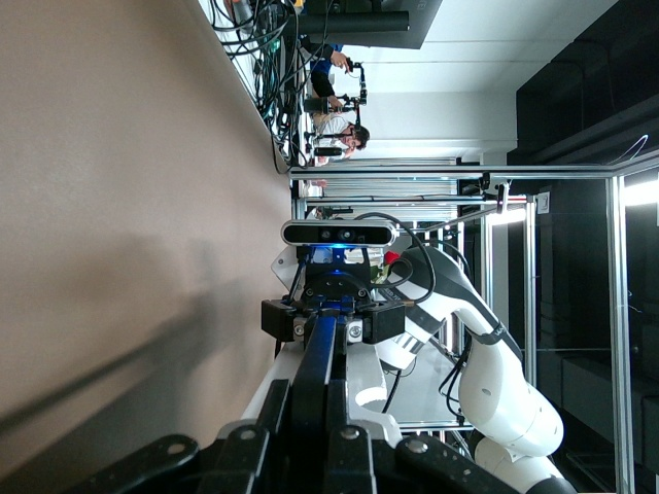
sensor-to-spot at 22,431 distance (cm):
20.5
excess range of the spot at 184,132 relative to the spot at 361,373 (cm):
18.0
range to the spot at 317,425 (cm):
13.4
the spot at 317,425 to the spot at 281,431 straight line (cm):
1.2
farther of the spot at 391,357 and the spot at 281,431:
spot at 391,357
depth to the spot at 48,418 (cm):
22.4
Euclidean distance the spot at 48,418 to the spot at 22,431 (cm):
1.9
